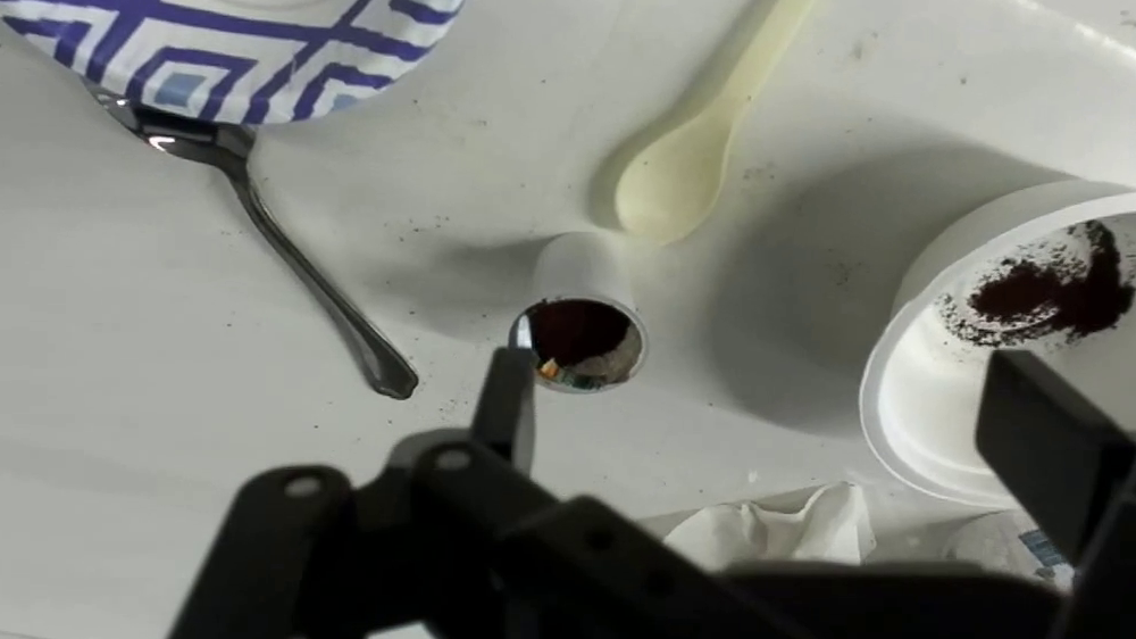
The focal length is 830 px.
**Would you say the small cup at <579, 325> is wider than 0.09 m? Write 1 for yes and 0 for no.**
0

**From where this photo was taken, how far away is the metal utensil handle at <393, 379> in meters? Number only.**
0.367

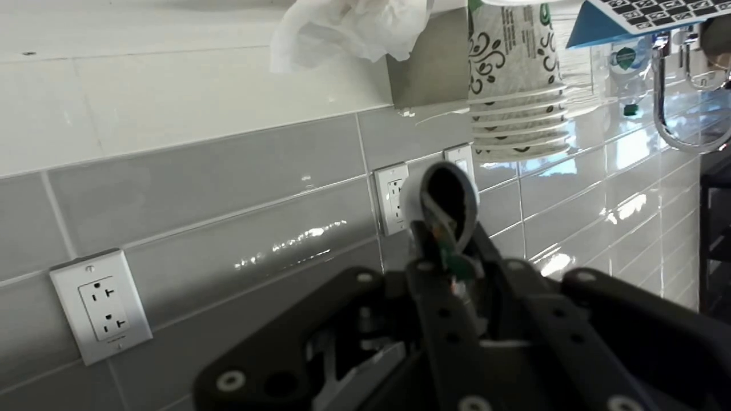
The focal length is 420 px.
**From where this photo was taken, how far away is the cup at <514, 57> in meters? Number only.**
0.351

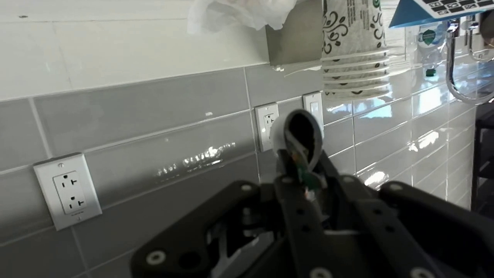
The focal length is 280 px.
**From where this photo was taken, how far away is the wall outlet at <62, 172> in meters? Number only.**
0.456

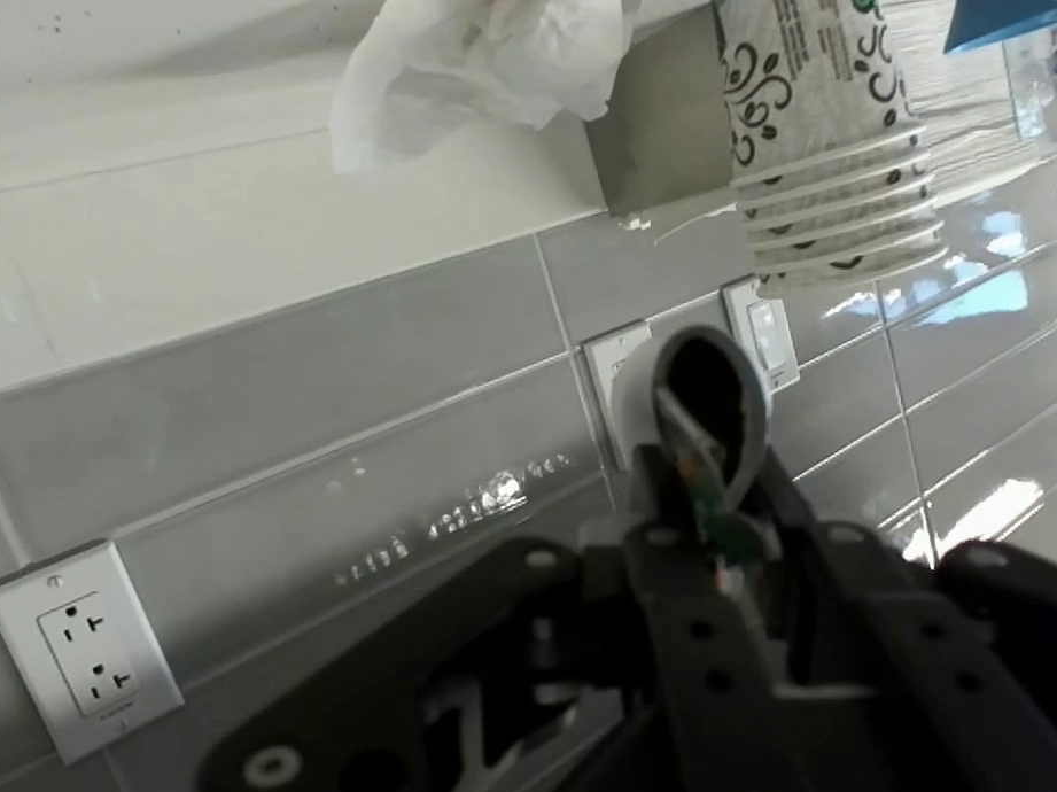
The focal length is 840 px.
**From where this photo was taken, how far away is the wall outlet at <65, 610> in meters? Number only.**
0.489

